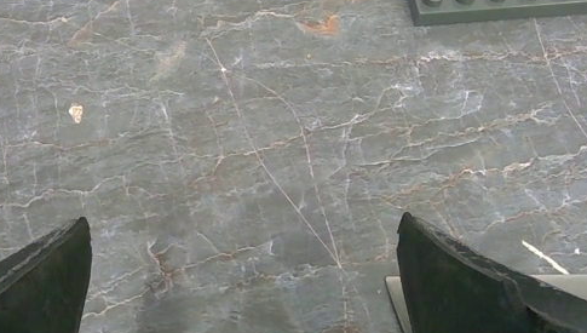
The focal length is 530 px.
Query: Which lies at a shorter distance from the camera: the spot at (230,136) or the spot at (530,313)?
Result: The spot at (530,313).
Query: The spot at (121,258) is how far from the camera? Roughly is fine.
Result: 0.21 meters.
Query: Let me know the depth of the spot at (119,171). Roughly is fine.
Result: 0.22 meters.
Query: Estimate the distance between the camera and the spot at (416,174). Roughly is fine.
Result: 0.23 meters.
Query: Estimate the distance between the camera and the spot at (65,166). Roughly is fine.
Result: 0.22 meters.
